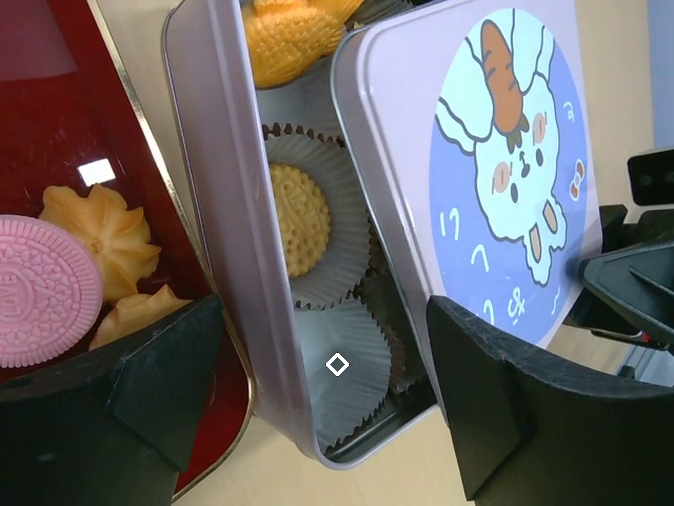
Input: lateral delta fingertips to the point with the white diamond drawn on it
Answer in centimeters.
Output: Close to 0.5cm to the right.
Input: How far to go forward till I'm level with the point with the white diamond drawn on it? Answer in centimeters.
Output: Around 0.8cm to go.
